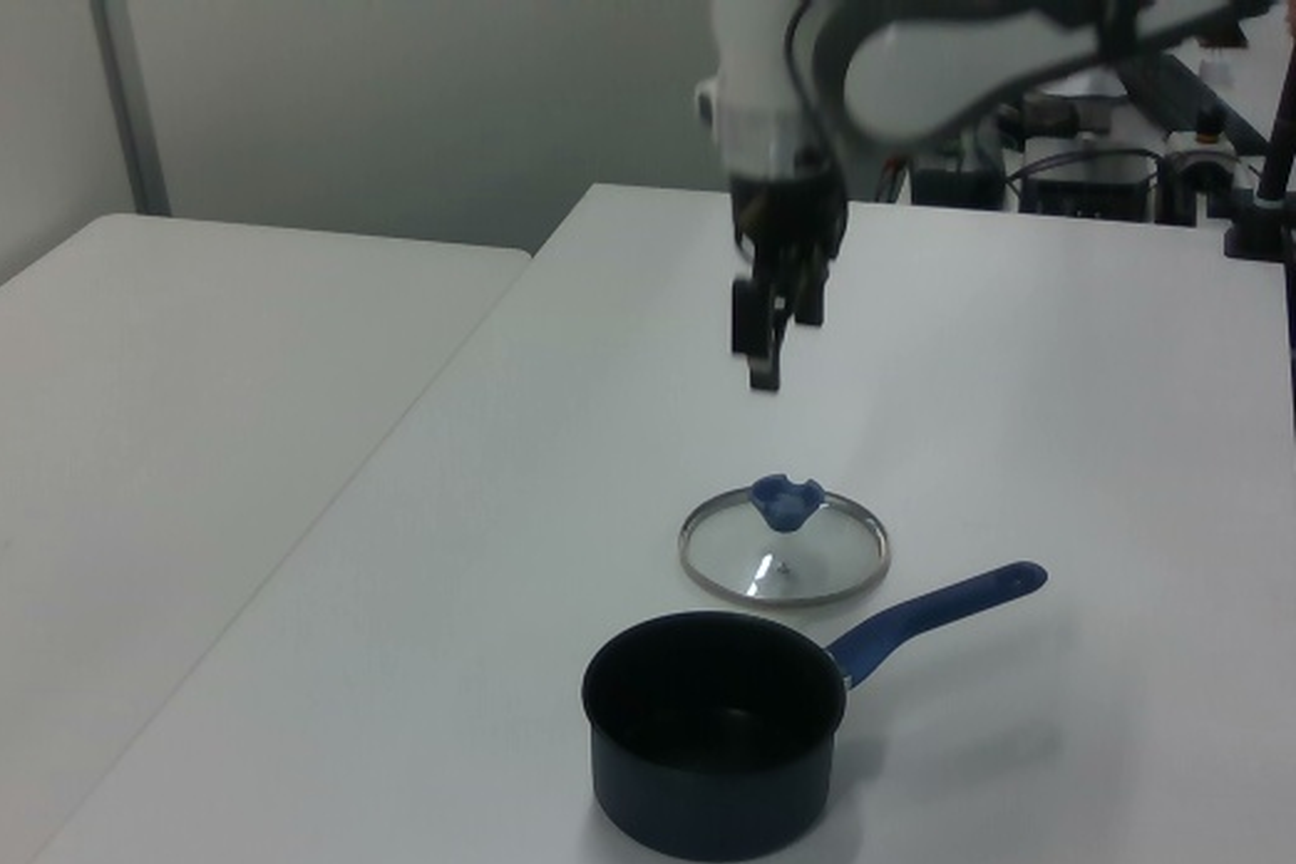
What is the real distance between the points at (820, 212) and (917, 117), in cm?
17.3
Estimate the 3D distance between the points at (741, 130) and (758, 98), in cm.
2.7
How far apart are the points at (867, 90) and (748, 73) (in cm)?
13.0
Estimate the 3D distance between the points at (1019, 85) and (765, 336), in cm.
25.5
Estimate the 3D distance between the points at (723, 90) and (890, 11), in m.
0.17
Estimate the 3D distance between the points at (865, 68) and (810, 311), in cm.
32.5
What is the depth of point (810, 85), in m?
0.96
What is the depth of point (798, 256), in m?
1.08
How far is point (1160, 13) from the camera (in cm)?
80.8
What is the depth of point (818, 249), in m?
1.09
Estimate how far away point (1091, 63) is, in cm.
83.2
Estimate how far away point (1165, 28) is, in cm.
81.4
